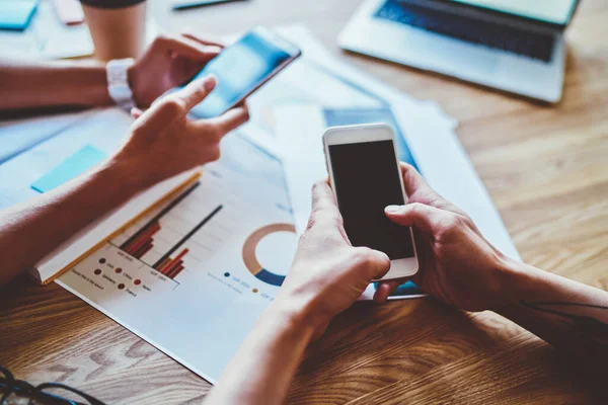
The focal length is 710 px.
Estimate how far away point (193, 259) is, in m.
0.61
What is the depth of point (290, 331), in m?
0.51
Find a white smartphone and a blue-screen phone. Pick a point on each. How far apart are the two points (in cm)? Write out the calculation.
White smartphone: at (370, 192), depth ≈ 59.0 cm
Blue-screen phone: at (244, 70), depth ≈ 69.5 cm
Offset in the image plane ≈ 16.7 cm
Depth offset = 69.5 − 59.0 = 10.5 cm
Distance = √(offset in the image plane² + depth offset²) = √(16.7² + 10.5²) = 19.7 cm
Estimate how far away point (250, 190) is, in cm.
66.3
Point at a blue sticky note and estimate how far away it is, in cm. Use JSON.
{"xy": [69, 169], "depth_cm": 63.9}
